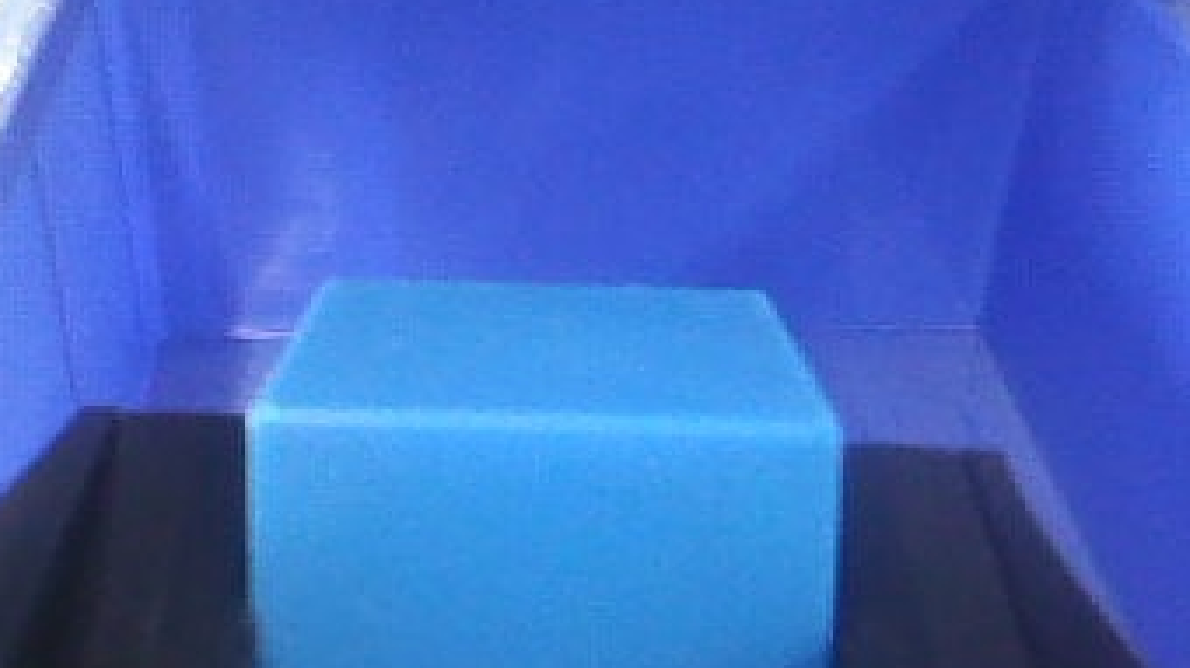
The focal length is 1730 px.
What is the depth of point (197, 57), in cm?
57.5
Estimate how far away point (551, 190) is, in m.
0.605
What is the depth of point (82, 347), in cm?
50.3
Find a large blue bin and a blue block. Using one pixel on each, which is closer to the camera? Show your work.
Large blue bin: pixel (568, 120), depth ≈ 59.3 cm
Blue block: pixel (540, 627), depth ≈ 10.3 cm
Comparison: 10.3 < 59.3
Answer: blue block
